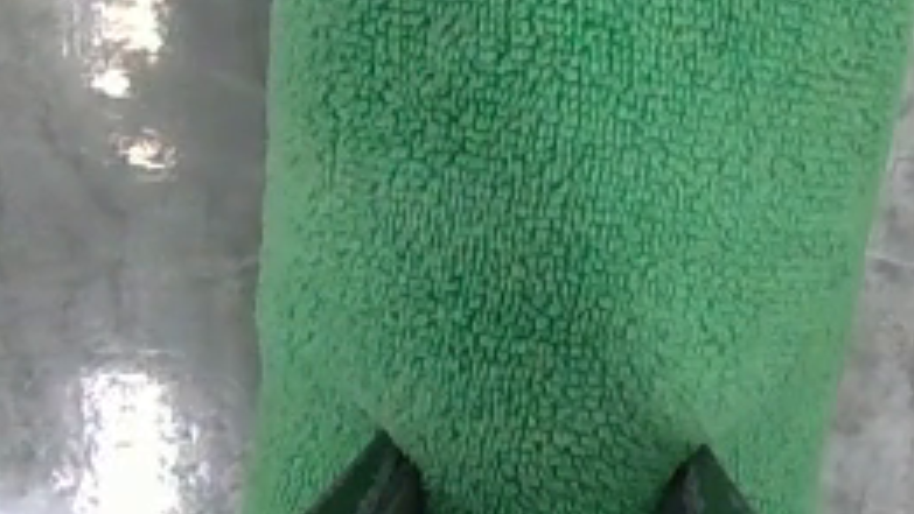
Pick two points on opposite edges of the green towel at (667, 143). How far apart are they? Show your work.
Physical span ≈ 6.1 cm
Opposite edges: (270, 127), (882, 152)
Apparent span = sqrt((882 - 270)^2 + (152 - 127)^2) = 613 px
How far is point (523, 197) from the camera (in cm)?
12.1
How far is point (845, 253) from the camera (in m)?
0.142
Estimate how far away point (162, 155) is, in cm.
16.1
